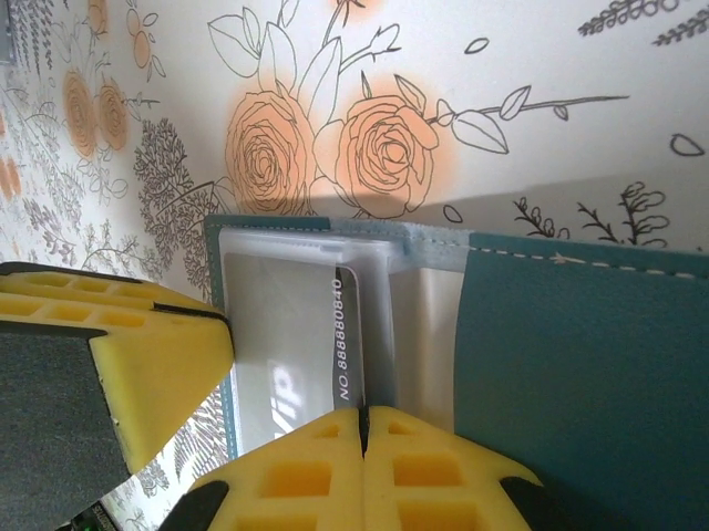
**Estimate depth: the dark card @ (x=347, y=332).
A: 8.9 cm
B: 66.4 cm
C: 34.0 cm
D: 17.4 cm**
A: 8.9 cm

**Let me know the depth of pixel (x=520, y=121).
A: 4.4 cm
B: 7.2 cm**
B: 7.2 cm

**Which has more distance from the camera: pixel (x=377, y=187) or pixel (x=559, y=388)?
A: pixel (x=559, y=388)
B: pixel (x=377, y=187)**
B: pixel (x=377, y=187)

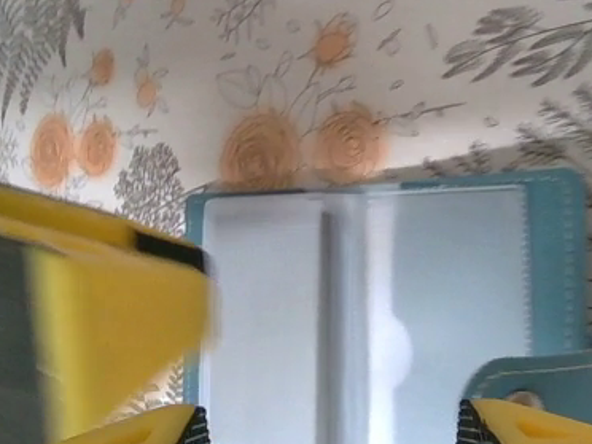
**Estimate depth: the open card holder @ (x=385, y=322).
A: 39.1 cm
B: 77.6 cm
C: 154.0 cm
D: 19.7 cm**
D: 19.7 cm

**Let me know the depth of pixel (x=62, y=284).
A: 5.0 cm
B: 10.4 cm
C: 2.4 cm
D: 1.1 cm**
B: 10.4 cm

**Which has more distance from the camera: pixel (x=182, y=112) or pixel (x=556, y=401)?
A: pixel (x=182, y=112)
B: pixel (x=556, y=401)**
A: pixel (x=182, y=112)

